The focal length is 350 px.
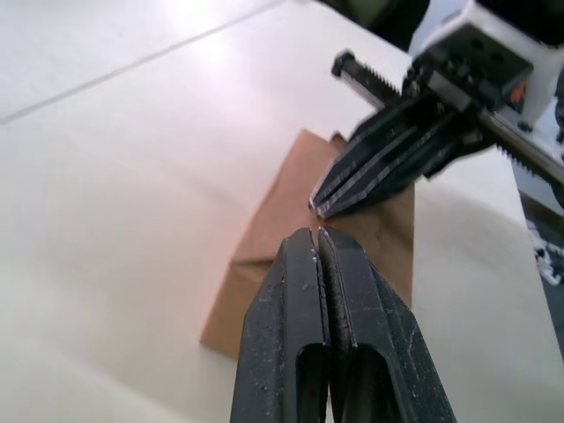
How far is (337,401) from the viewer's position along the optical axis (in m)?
0.063

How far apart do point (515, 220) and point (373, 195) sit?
305 millimetres

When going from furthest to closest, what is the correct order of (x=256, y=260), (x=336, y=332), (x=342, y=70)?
1. (x=342, y=70)
2. (x=256, y=260)
3. (x=336, y=332)

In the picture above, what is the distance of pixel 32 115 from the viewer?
9.21 inches

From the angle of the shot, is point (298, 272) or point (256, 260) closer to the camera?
point (298, 272)

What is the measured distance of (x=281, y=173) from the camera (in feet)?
0.478

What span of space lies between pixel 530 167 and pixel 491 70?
0.042m

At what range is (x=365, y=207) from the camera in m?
0.127

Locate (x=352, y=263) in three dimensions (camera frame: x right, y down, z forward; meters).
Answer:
(0.014, 0.011, 0.072)

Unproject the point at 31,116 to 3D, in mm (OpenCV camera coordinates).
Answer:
(-172, -65, 234)

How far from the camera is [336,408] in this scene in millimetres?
64

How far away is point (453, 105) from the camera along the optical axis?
14.6 cm

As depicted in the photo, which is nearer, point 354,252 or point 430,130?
point 354,252

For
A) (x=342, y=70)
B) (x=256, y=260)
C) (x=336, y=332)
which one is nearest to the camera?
(x=336, y=332)

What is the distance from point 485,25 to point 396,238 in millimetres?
100

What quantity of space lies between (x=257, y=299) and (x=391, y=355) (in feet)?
0.087

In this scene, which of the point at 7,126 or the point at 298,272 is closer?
the point at 298,272

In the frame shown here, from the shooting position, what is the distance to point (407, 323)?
6.4 cm

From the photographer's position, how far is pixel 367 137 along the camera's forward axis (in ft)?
0.442

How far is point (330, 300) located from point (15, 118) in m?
0.259

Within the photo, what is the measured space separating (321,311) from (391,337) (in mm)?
13

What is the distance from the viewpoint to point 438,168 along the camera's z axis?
15.7 centimetres

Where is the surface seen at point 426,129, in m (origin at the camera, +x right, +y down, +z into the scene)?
(0.059, -0.033, 0.141)
